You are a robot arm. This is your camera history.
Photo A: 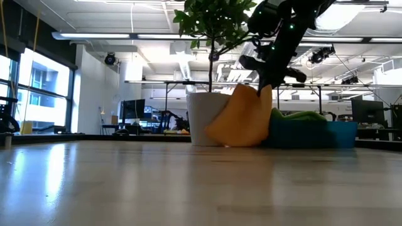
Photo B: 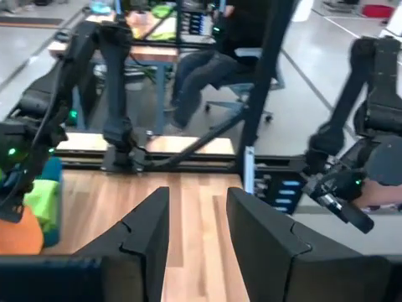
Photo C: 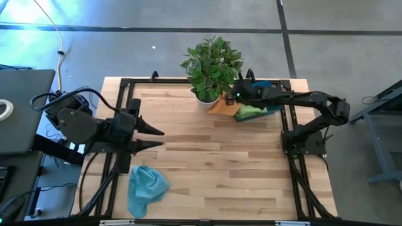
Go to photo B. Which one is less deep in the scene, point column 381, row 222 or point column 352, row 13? point column 381, row 222
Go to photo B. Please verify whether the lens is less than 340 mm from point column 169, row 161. No.
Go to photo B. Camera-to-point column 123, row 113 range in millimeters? 706
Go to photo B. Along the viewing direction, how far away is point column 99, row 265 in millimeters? 33
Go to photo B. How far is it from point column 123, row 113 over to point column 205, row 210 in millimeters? 342
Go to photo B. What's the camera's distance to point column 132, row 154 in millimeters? 804
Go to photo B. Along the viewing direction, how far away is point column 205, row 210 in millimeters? 741
